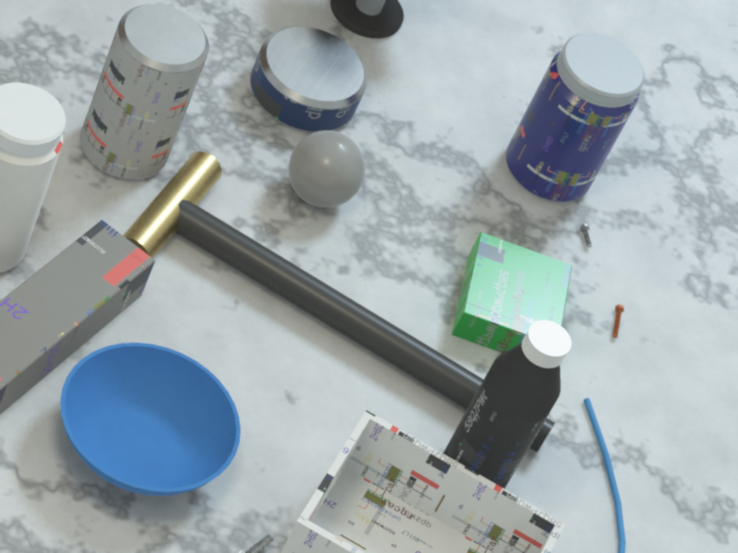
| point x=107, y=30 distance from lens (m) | 2.1 |
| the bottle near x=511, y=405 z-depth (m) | 1.9 |
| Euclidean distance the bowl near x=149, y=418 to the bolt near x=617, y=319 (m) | 0.4 |
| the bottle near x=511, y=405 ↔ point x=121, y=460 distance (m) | 0.3 |
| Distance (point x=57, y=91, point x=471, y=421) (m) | 0.4 |
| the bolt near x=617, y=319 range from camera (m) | 2.1 |
